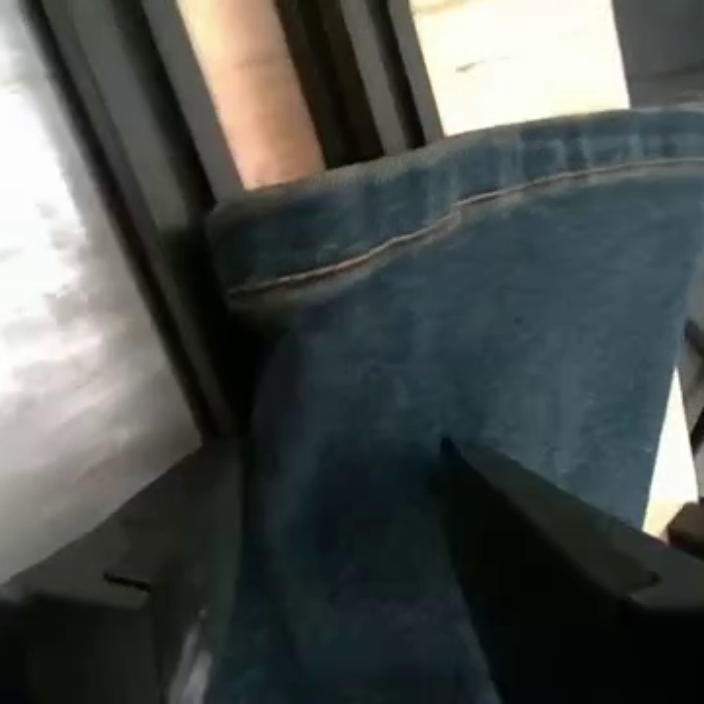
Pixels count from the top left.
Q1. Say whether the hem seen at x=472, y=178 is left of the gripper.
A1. no

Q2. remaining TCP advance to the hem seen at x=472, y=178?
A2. around 15 millimeters

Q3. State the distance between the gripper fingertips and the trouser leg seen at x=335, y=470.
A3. around 2 millimeters

